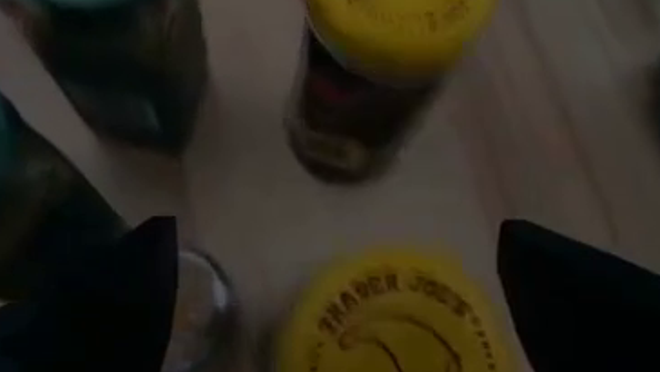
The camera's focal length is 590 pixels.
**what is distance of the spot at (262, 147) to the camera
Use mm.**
240

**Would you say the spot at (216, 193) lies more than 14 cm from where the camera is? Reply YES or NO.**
YES

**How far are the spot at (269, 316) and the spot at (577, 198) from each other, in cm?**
13.5

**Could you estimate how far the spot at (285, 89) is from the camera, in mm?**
249

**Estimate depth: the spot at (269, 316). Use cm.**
22.2

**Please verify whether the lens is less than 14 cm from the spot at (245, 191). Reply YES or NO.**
NO

